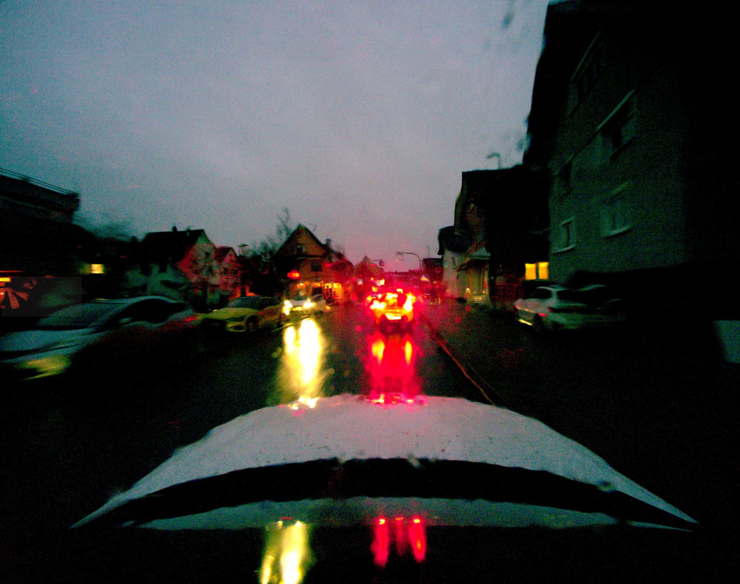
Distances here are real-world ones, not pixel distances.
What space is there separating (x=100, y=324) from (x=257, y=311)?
5.59 meters

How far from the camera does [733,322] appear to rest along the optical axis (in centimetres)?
527

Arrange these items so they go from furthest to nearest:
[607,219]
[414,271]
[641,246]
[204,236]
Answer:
[204,236]
[414,271]
[607,219]
[641,246]

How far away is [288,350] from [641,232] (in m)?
9.49

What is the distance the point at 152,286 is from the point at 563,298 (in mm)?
45225

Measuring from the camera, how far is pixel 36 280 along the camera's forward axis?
20.0 metres

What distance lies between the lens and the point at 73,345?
16.4 ft

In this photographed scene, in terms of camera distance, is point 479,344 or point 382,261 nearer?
point 479,344

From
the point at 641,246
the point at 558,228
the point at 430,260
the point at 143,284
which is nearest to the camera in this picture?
the point at 641,246

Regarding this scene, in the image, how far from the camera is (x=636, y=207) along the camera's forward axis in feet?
23.0

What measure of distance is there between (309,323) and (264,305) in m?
7.01

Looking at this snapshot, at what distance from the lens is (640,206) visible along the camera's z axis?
270 inches

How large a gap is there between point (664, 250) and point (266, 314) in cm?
1243

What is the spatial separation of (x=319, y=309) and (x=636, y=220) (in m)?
16.8

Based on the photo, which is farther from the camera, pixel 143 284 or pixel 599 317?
pixel 143 284

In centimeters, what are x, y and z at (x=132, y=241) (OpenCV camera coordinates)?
(-1136, -226, 1296)

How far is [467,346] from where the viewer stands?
708 cm

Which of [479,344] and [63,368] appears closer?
[63,368]

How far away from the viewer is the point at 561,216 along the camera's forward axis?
1165 cm

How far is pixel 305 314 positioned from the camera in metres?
18.0

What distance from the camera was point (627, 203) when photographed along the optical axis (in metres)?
7.39

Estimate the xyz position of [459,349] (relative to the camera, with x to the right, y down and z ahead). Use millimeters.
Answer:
(2096, 1447, 6873)

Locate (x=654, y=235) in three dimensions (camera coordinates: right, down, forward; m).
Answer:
(6.51, -1.25, 6.45)
